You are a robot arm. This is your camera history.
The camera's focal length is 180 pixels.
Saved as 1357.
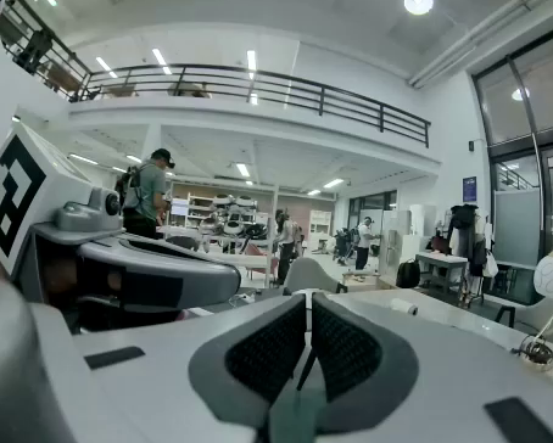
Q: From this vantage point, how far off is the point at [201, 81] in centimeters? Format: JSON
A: {"answer_cm": 264}
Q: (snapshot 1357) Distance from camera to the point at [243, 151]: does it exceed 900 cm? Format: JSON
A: {"answer": false}
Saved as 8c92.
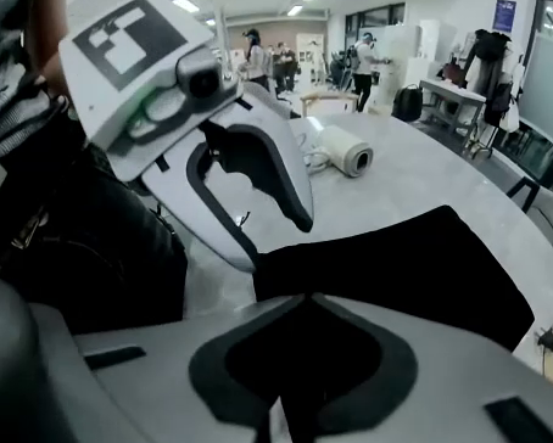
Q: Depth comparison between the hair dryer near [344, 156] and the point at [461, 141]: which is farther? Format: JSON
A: {"answer": "point at [461, 141]"}
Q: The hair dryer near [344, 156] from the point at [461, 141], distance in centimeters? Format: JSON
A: {"answer_cm": 234}
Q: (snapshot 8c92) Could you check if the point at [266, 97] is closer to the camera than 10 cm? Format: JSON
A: {"answer": false}
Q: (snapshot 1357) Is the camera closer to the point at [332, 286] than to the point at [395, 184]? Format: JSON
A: {"answer": true}
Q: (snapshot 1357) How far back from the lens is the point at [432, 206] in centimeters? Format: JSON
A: {"answer_cm": 285}
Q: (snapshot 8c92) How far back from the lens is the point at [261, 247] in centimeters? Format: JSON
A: {"answer_cm": 27}
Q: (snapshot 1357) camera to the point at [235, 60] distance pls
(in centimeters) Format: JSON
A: {"answer_cm": 308}
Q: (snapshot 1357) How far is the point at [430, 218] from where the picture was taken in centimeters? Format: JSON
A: {"answer_cm": 287}
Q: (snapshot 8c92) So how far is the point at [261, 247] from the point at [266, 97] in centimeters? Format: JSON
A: {"answer_cm": 20}
